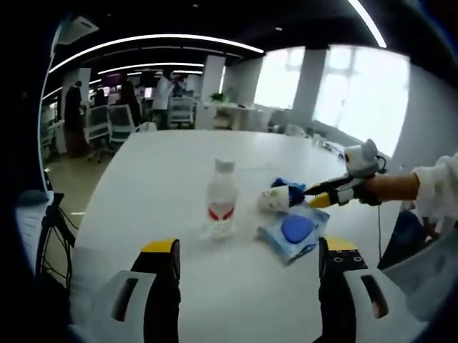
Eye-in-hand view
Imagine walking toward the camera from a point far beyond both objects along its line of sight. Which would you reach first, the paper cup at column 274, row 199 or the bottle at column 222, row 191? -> the paper cup
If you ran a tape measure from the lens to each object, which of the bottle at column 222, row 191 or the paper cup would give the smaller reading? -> the bottle
